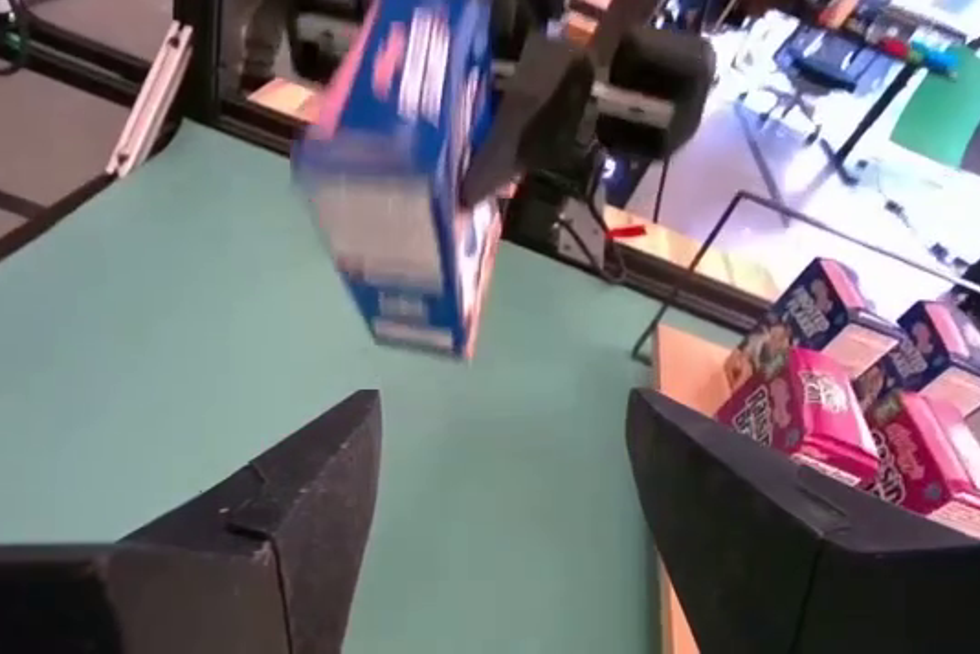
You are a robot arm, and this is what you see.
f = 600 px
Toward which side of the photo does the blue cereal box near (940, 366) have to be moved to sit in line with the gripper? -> left
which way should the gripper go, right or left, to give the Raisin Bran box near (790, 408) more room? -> left
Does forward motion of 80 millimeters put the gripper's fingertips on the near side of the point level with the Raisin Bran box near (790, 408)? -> yes
